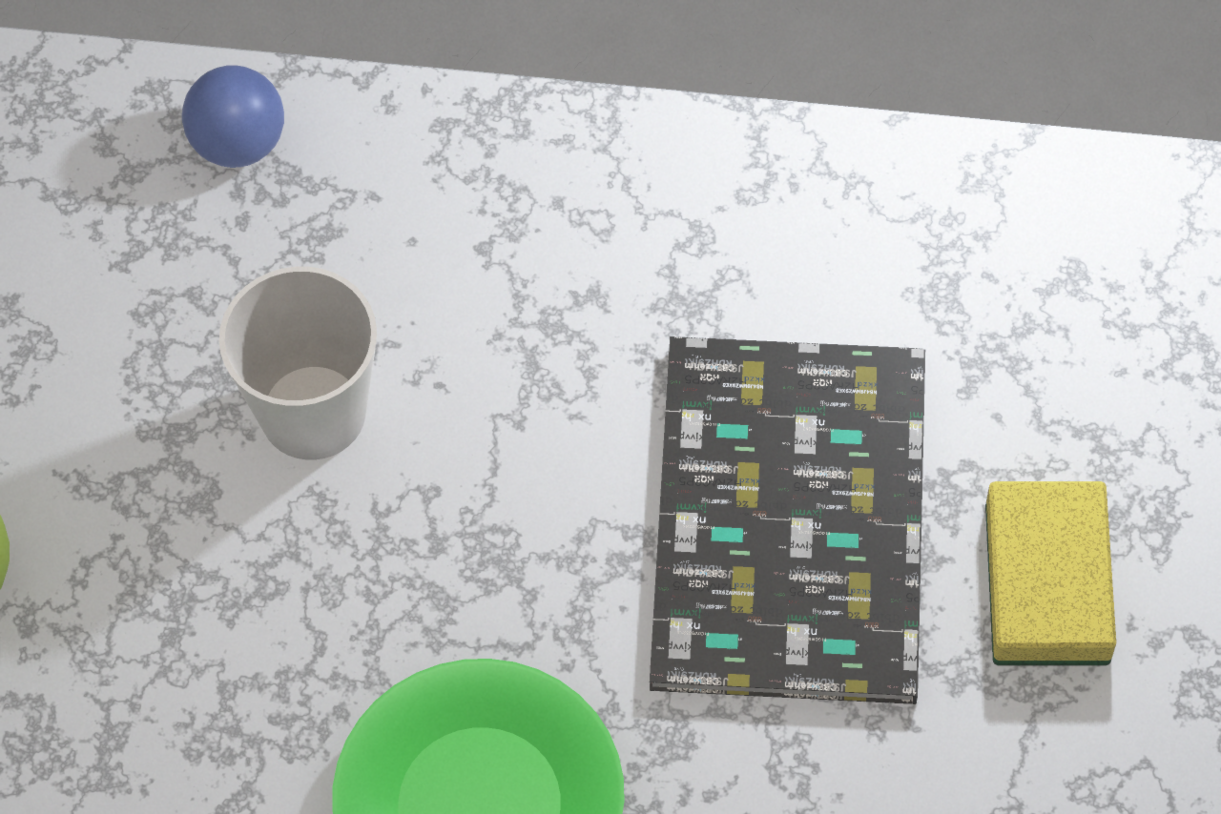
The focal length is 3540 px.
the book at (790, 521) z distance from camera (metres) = 1.9
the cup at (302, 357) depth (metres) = 1.9
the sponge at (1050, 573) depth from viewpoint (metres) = 1.8
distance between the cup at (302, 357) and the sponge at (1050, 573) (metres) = 0.4
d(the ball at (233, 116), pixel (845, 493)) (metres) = 0.4
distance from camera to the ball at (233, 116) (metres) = 1.9
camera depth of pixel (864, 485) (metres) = 1.9
